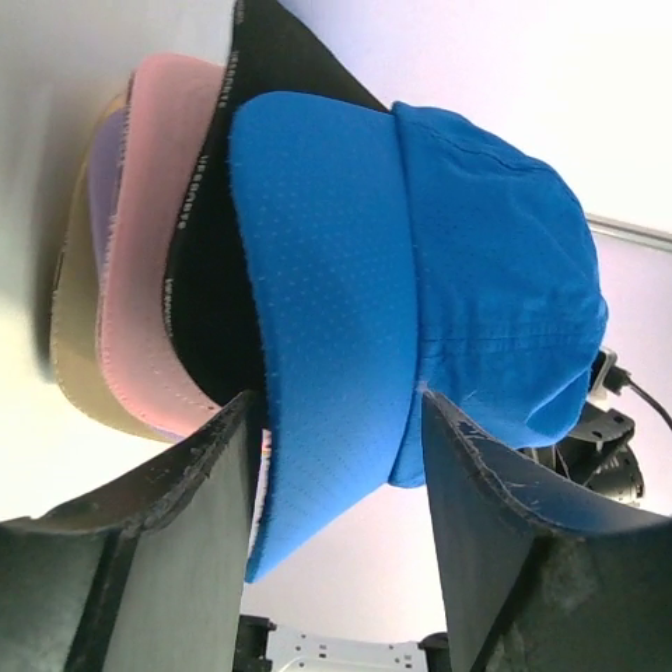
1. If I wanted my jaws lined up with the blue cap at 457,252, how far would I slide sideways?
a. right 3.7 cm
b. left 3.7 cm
a. right 3.7 cm
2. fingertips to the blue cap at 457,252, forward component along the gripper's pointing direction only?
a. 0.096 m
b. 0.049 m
b. 0.049 m
